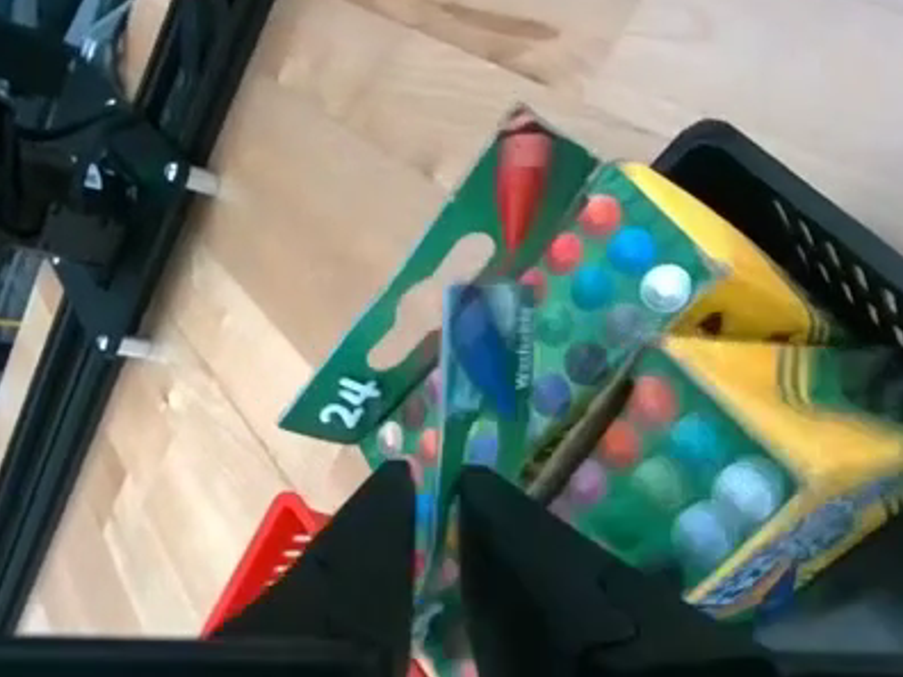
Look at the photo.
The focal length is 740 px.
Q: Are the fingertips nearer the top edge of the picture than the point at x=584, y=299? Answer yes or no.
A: no
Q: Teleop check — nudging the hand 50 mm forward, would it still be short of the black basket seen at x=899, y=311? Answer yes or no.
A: no
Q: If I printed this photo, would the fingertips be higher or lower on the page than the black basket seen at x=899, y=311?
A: lower
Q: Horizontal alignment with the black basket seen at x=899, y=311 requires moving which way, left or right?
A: right
